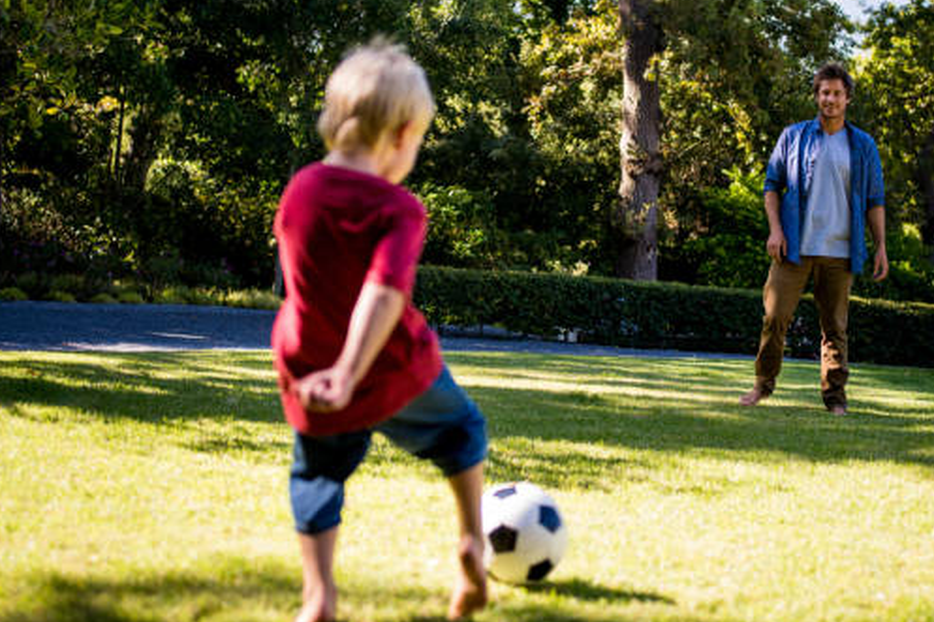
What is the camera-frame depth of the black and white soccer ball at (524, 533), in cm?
298.4
